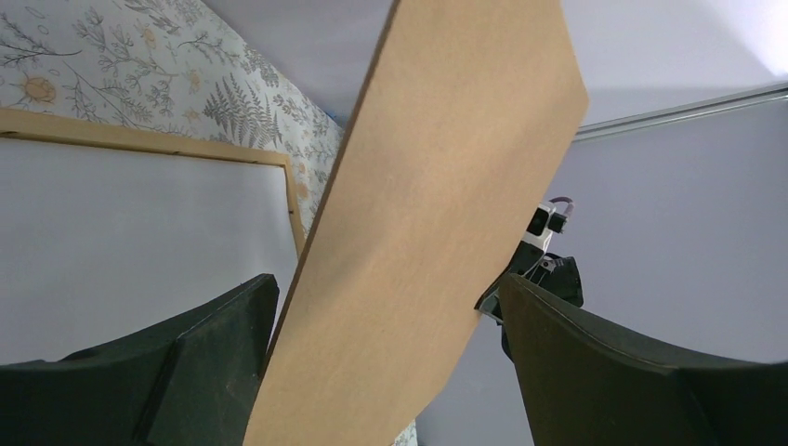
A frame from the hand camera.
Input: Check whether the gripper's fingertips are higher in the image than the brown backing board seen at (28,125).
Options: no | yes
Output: no
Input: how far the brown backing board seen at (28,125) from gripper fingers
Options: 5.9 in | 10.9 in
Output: 10.9 in
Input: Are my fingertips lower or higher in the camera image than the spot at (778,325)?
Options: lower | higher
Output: higher
